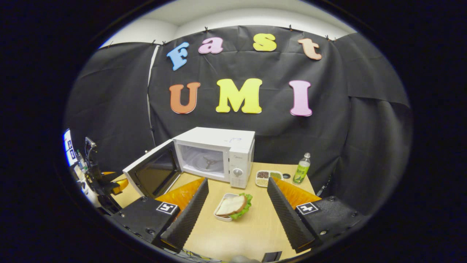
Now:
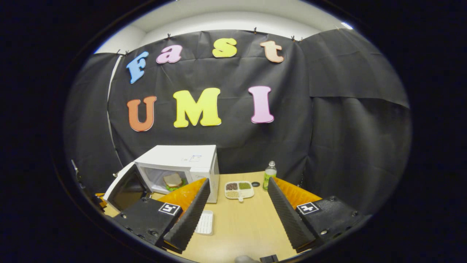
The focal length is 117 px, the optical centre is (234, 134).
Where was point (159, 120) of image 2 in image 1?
[201, 104]
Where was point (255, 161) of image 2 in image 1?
[290, 152]
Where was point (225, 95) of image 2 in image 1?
[267, 86]
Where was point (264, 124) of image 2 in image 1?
[302, 117]
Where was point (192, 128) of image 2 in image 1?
[233, 113]
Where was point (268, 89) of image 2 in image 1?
[308, 84]
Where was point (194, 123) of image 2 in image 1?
[235, 109]
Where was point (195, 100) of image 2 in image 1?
[238, 89]
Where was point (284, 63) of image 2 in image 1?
[322, 60]
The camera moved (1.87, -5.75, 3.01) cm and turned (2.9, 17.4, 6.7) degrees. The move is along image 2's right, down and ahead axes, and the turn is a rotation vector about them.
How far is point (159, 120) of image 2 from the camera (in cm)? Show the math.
Match in image 1: (201, 104)
Lens distortion: too large to triangulate
Estimated depth ≈ 78.1 cm
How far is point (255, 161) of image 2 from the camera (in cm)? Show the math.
Match in image 1: (290, 152)
Lens distortion: too large to triangulate
Estimated depth ≈ 91.4 cm
